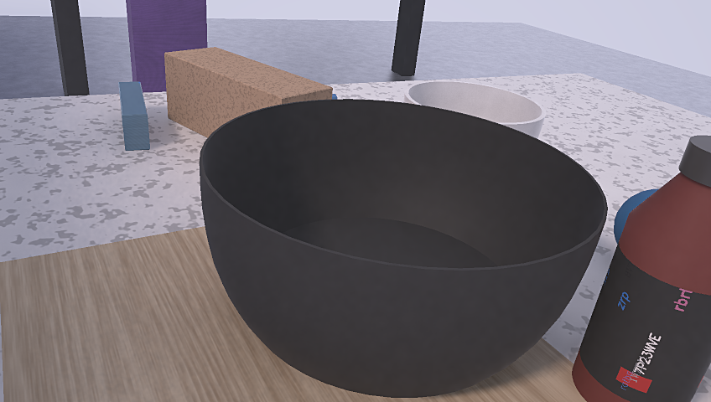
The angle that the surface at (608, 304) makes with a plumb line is 0 deg.
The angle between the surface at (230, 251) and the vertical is 3 deg.
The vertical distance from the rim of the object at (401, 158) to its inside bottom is 8.4 cm.
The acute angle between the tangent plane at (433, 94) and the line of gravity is 4 deg.
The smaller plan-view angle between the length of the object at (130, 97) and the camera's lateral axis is 68 deg.
